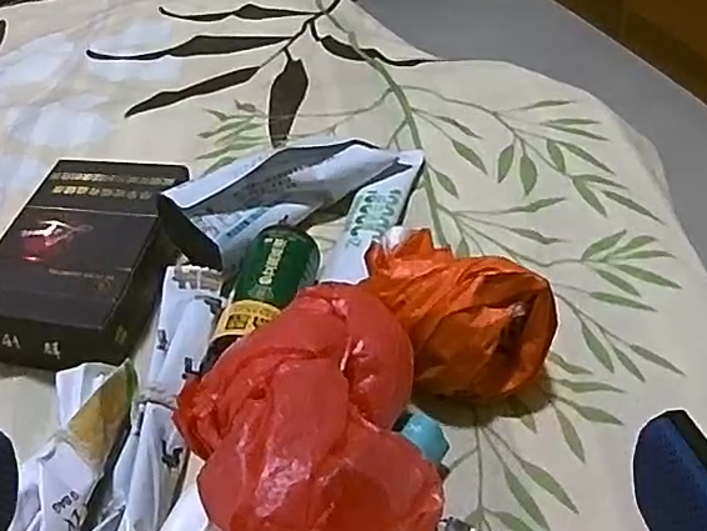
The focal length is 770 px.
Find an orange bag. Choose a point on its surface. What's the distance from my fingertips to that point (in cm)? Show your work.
Where the fingertips would meet: at (322, 418), depth ≈ 13.1 cm
Orange bag: at (469, 322), depth ≈ 19.9 cm
Forward = object depth - fingertip depth = 19.9 - 13.1 = 6.8 cm
Right of the fingertips ≈ 3.9 cm
Down from the fingertips ≈ -0.7 cm
Distance = sqrt(forward^2 + right^2 + down^2) = sqrt(6.8^2 + 3.9^2 + (-0.7)^2) = 7.9 cm
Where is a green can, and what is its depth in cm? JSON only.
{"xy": [270, 270], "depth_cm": 23.5}
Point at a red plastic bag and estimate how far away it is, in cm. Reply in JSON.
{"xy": [312, 439], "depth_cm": 14.2}
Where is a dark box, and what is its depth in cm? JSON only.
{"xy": [68, 270], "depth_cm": 23.4}
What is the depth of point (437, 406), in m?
0.217
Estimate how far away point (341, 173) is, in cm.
28.5
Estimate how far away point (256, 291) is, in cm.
22.7
